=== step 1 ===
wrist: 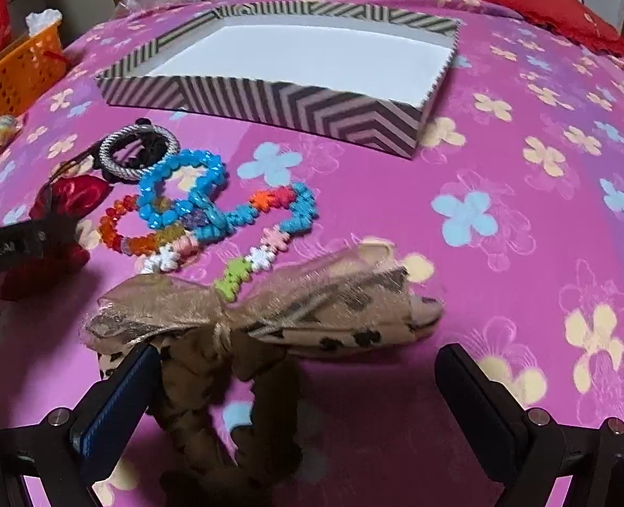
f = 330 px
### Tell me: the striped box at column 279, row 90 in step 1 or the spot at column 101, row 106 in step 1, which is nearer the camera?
striped box at column 279, row 90 in step 1

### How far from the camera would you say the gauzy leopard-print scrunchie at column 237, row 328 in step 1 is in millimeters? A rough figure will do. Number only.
99

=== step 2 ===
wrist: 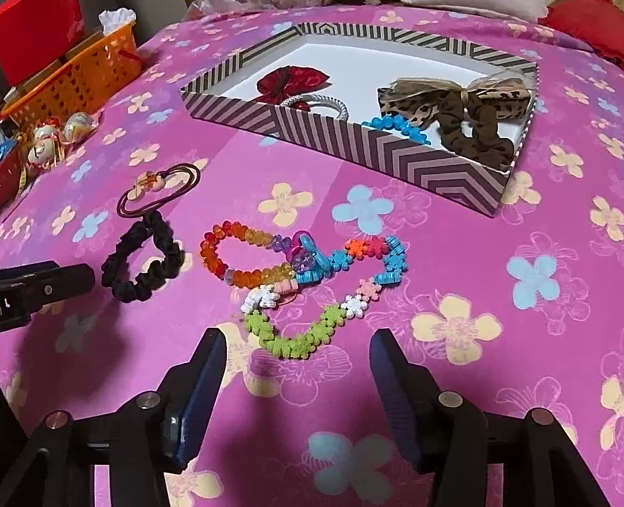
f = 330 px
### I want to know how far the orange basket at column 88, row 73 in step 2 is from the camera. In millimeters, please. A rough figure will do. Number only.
426

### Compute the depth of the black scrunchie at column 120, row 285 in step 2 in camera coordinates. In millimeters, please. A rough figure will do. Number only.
192

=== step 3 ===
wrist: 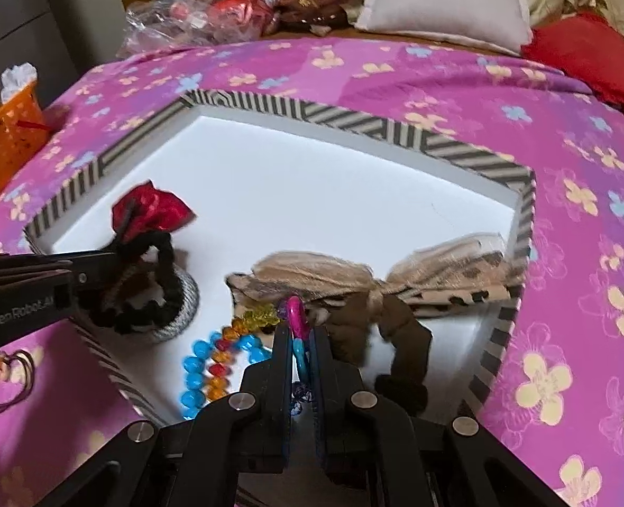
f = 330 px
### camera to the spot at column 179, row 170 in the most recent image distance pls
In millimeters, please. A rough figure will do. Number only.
268

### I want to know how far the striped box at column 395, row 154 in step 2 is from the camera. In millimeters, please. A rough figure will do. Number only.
198

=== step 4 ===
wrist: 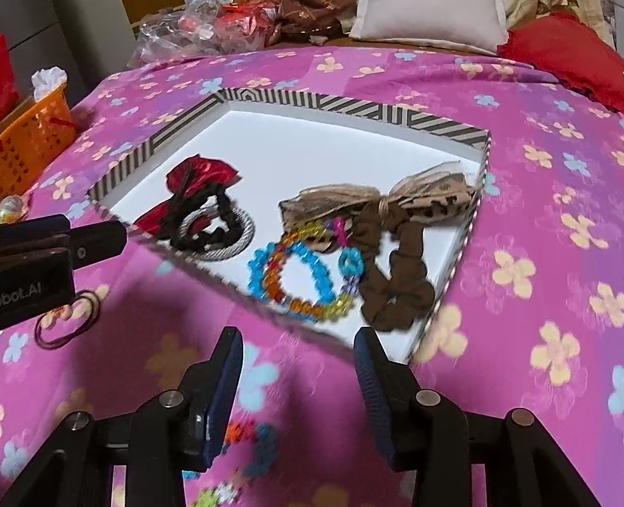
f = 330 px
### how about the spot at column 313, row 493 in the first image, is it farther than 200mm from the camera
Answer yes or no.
no

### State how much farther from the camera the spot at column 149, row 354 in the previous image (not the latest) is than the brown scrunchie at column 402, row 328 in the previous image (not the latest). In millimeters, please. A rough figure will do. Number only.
28

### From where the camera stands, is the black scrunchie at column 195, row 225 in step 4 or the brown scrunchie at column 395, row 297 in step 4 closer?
brown scrunchie

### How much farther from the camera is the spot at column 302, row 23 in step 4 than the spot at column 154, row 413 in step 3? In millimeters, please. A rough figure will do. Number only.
558

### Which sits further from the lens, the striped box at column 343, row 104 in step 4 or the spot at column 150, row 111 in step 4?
spot at column 150, row 111 in step 4

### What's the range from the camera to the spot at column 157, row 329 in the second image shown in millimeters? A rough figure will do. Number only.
178

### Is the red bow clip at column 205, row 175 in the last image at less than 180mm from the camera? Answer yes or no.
no

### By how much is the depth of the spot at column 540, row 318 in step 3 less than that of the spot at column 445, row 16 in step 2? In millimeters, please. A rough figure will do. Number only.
286

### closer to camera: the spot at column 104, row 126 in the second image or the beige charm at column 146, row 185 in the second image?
beige charm at column 146, row 185 in the second image

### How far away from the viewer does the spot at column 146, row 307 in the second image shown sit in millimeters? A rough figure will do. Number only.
188

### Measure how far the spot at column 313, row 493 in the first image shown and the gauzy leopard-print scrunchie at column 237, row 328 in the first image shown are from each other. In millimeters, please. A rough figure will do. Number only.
67

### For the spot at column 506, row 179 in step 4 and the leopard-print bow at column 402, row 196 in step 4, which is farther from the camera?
spot at column 506, row 179 in step 4

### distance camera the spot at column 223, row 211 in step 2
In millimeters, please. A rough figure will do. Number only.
228

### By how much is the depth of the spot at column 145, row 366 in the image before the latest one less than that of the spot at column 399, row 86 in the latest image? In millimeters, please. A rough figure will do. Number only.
226

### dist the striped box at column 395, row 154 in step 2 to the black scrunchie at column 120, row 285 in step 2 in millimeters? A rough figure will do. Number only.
201

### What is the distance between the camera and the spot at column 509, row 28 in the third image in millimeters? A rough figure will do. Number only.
477

